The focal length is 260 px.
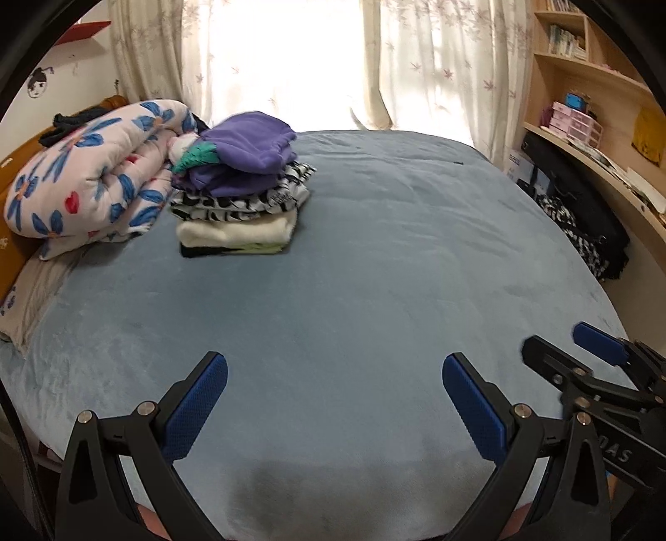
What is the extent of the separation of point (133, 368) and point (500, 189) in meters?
1.157

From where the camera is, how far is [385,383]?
0.326m

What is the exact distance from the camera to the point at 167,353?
353mm

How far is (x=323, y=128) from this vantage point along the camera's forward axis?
3.860ft

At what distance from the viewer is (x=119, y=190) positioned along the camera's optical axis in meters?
0.489

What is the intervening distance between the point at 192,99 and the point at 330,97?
0.737m

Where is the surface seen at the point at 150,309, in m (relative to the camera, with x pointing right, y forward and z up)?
(-0.365, 0.421, -0.055)

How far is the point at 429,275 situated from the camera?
0.468 m

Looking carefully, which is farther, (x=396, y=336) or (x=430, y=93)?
(x=430, y=93)

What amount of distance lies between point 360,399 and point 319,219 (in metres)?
0.427

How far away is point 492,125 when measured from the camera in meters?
1.001

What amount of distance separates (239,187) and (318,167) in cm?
44.1

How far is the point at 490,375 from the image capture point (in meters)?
0.318

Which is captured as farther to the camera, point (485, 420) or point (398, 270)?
point (398, 270)

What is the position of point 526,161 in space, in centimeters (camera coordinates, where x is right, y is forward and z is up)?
(106.0, 98.0, 65.4)

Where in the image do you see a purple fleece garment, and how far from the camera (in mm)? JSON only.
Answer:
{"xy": [249, 143], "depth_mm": 439}

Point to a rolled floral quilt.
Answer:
(91, 178)

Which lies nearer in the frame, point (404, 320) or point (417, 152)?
point (404, 320)

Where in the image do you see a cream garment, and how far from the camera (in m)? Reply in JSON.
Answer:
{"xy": [237, 231], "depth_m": 0.503}

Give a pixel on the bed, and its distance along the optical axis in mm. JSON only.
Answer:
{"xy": [374, 258], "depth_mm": 503}

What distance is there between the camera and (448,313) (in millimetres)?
405
